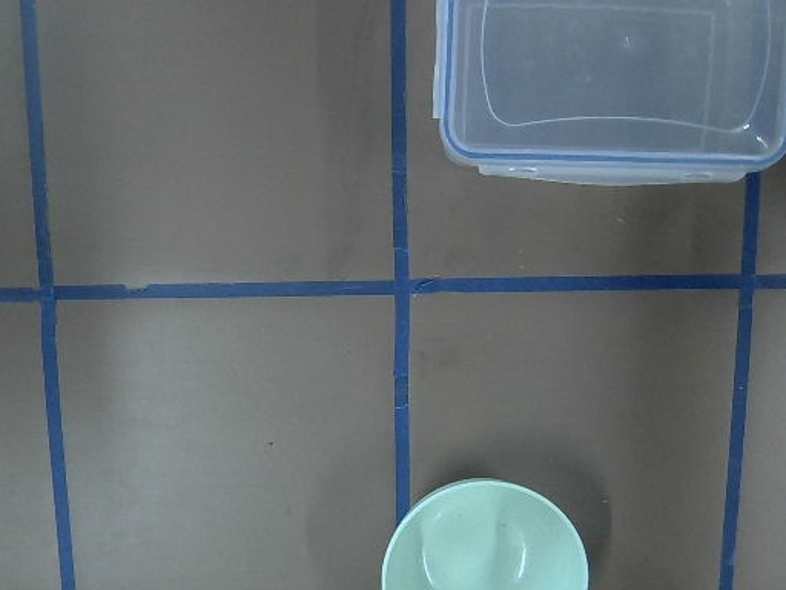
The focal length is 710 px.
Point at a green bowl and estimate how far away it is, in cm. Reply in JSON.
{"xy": [487, 561], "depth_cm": 51.6}
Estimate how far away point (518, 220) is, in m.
0.485
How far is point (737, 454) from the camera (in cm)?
50.8
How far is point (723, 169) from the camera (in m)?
0.407
